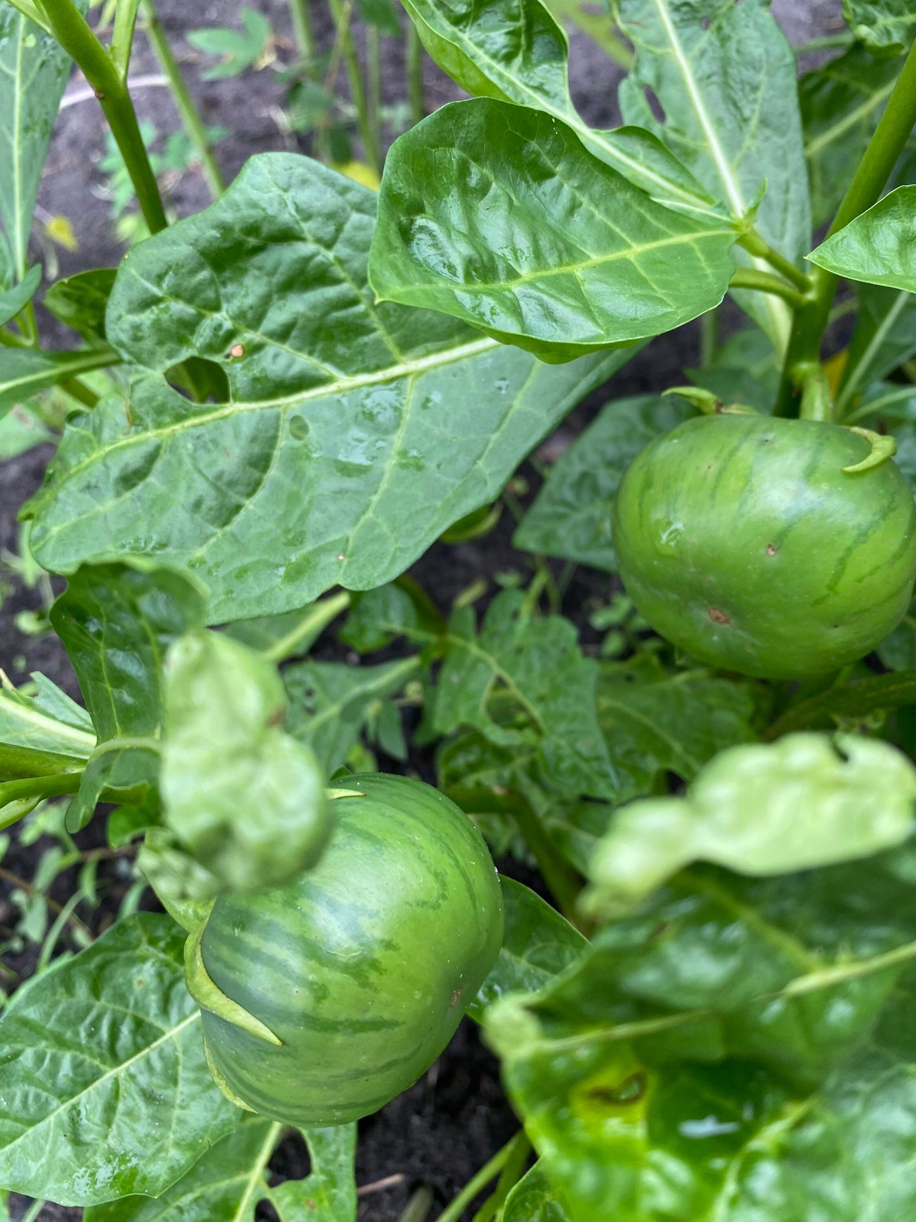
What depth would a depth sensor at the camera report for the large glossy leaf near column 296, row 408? 31.8cm or so.
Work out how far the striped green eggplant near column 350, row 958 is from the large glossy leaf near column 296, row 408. Just about 13.1cm.
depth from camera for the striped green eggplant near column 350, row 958 Roughly 25.7cm.
